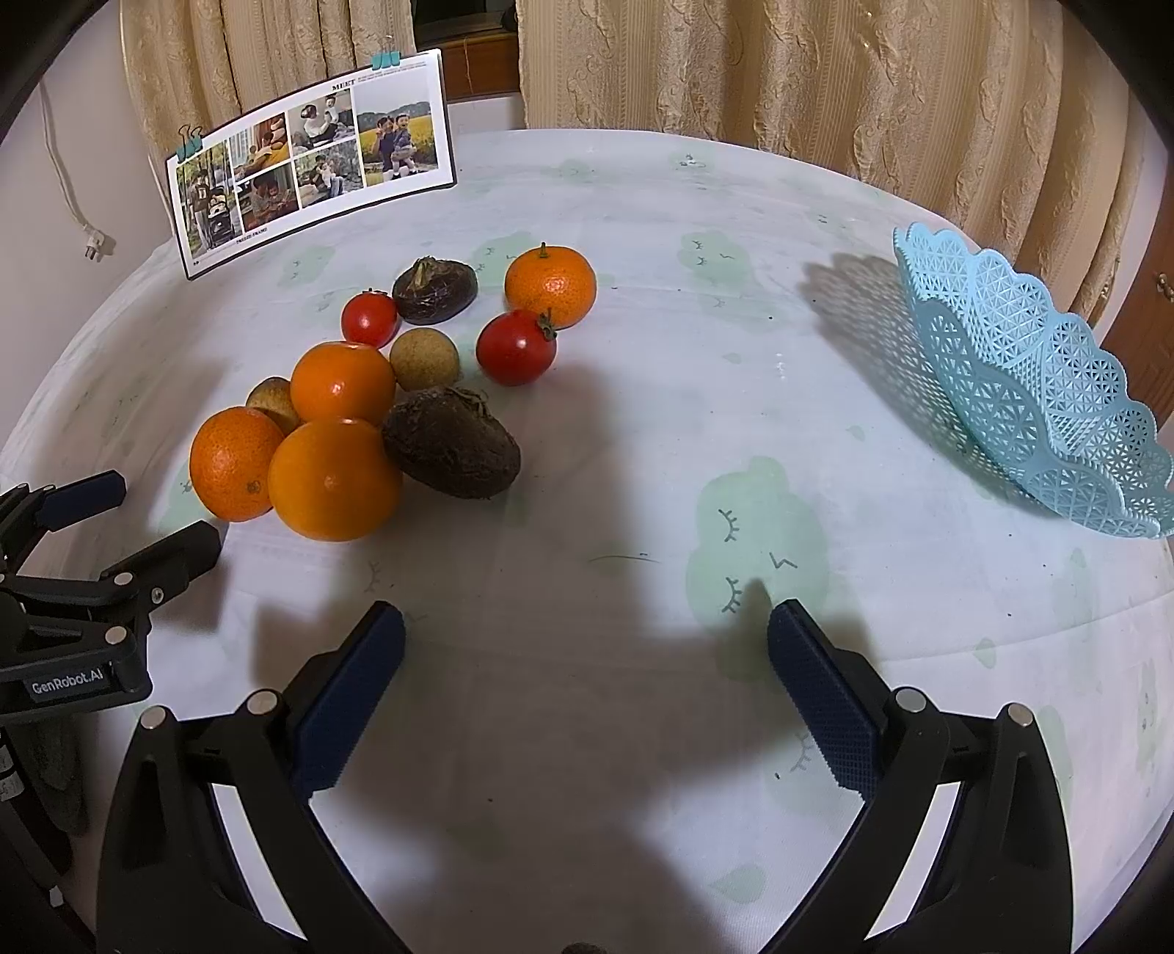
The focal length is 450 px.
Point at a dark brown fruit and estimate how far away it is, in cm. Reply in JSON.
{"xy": [442, 435], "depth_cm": 11.4}
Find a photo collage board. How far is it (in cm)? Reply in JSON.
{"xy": [365, 137], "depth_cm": 27.7}
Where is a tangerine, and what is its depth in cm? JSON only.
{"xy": [336, 485], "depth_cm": 10.8}
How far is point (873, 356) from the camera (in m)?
0.180
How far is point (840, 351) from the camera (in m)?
0.181
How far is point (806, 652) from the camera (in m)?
0.087
